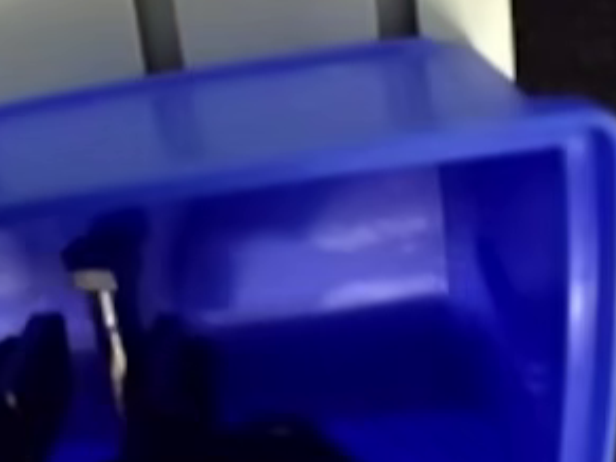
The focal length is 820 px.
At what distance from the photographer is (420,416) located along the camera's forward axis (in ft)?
0.633

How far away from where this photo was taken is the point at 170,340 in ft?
0.524

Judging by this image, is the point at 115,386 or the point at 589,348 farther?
the point at 115,386

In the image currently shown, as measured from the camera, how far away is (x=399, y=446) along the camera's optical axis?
0.188 meters

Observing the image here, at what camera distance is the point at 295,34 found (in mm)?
167

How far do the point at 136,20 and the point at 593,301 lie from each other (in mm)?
109

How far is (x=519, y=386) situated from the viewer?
153 millimetres

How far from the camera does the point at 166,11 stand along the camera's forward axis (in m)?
0.169

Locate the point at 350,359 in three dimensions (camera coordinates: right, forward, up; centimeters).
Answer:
(1.0, 19.4, -3.1)

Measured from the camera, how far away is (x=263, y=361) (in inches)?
7.67

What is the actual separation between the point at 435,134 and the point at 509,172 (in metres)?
0.044

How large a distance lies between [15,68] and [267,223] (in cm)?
6.6

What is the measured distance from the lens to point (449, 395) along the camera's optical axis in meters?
0.191

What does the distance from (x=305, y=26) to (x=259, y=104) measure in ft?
0.138

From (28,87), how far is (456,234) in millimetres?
101

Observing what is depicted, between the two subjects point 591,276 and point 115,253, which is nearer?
point 591,276

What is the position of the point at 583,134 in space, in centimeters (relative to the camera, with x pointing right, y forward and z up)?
(3.6, 10.1, 1.3)

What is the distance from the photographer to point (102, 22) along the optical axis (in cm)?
16.6

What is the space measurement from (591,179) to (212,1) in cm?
9.3

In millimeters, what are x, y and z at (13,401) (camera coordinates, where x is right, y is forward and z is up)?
(-50, 130, -29)
